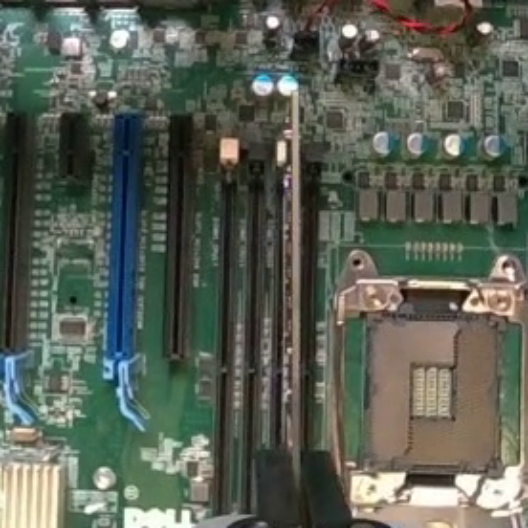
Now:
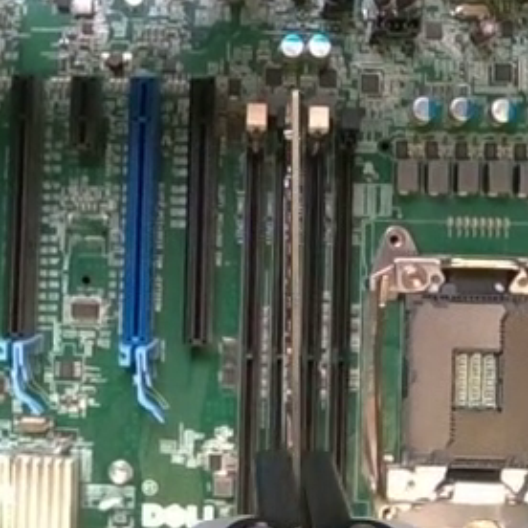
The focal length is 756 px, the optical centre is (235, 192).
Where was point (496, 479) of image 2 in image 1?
[450, 483]
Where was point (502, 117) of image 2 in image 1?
[454, 151]
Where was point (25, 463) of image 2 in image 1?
[16, 470]
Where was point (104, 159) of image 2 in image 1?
[90, 189]
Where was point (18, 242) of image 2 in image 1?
[11, 264]
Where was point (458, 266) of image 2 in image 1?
[414, 287]
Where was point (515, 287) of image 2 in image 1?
[467, 306]
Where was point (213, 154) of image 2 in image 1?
[190, 184]
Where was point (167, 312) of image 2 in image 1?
[148, 330]
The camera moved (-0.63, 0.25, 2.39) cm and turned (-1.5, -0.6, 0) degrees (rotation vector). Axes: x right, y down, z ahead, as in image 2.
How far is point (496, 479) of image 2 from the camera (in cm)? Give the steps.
In image 1: (450, 483)
Lens distortion: small
Without the rotation = (450, 483) rotated by (1.5, 0.6, 0) degrees = (456, 461)
Shift in x = 456 - 496 = -40 px
Pixels from centre = 456 - 235 = 221 px
Depth = (focal length × move right - pixels from centre × move ahead) / shift = (756 × (-0.63) - 221 × 2.39) / (-40) = (-476.28 - 528.19) / (-40) = -1004.47 / (-40) = 25.1 cm
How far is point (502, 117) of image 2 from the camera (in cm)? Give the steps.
In image 1: (454, 151)
Lens distortion: small
Without the rotation = (454, 151) rotated by (1.5, 0.6, 0) degrees = (463, 131)
Shift in x = 463 - 502 = -39 px
Pixels from centre = 463 - 235 = 228 px
Depth = (focal length × move right - pixels from centre × move ahead) / shift = (756 × (-0.63) - 228 × 2.39) / (-39) = (-476.28 - 544.92) / (-39) = -1021.2 / (-39) = 26.2 cm
